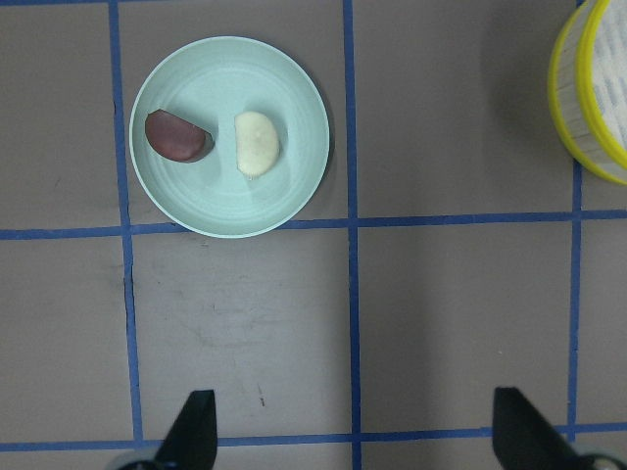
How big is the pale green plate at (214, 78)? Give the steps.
True span ~ 19.9 cm
Edges: (229, 36), (229, 237)
Span in the image = 237 - 36 = 201 px
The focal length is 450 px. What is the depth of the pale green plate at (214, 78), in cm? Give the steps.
Depth = focal length * true span / span in the image = 450 * 19.9 / 201 = 44.6 cm
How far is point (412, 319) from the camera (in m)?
0.49
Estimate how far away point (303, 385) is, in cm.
50.0
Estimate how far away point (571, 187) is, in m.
0.49
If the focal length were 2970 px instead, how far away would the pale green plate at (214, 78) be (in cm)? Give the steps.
Depth = focal length * true span / span in the image = 2970 * 19.9 / 201 = 294.0 cm
